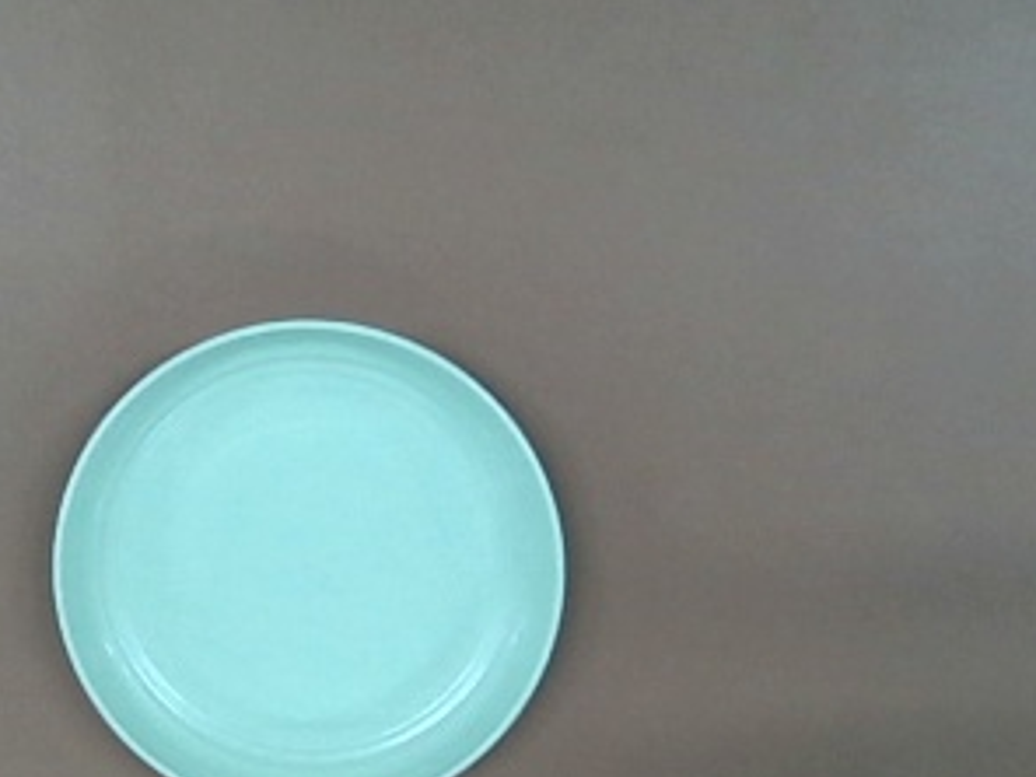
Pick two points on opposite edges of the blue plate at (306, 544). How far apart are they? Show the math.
Actual size ≈ 19.8 cm
Edge pixels: (54, 570), (561, 570)
Apparent size = 561 − 54 = 507 px
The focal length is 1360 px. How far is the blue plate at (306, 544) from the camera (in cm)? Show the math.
Distance = focal length × actual size ÷ apparent size = 1360 × 19.8 ÷ 507 = 53.1 cm
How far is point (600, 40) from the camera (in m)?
0.510
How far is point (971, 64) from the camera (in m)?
0.508
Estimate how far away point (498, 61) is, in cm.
51.3
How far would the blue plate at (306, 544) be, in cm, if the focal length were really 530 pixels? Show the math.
Distance = focal length × actual size ÷ apparent size = 530 × 19.8 ÷ 507 = 20.7 cm
